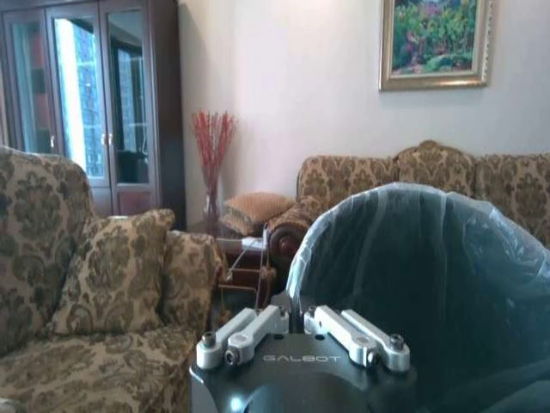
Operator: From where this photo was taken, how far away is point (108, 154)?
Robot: Maybe 233.7cm.
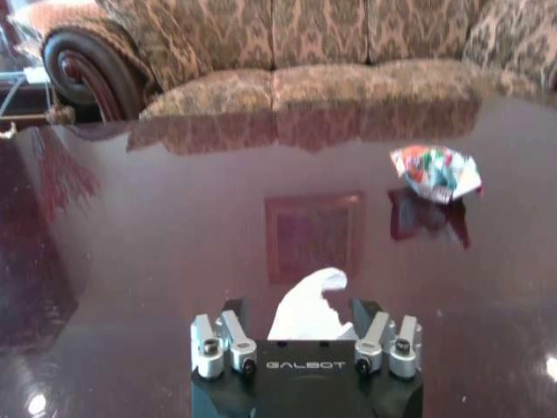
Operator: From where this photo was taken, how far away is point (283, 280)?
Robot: Maybe 29.8cm.
